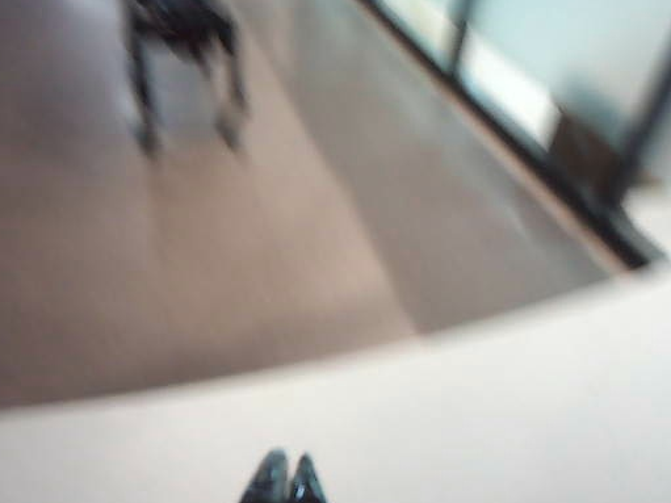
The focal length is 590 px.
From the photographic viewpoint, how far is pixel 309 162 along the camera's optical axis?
1.711 m

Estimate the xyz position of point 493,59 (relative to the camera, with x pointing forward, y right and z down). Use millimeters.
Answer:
(1874, 499, -608)

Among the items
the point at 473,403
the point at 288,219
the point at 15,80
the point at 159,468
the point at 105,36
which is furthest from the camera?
the point at 105,36

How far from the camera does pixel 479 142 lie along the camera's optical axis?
1.898m

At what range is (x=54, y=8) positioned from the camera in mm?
2203

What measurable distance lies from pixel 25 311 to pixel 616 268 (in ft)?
4.442

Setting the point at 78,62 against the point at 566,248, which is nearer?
the point at 566,248

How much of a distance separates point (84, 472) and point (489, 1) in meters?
1.855

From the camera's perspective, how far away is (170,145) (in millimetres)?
1684

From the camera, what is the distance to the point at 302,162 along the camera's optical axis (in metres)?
1.706

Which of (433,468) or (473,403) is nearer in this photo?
(433,468)

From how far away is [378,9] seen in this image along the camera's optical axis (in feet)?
8.162

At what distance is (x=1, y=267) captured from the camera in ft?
4.174

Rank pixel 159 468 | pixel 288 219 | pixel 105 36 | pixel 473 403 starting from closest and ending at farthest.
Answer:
1. pixel 159 468
2. pixel 473 403
3. pixel 288 219
4. pixel 105 36

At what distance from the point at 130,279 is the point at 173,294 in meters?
0.106

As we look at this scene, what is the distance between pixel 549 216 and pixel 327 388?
139.3 centimetres

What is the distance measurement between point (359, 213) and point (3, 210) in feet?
2.773

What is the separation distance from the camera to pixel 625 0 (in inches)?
54.91

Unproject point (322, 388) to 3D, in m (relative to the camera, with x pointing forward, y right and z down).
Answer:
(0.397, -0.009, 0.091)

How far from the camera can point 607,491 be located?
37.3 centimetres

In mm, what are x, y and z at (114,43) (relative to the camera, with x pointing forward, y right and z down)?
(2069, -760, -716)

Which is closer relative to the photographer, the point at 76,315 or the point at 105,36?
the point at 76,315

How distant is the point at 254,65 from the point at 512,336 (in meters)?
1.840
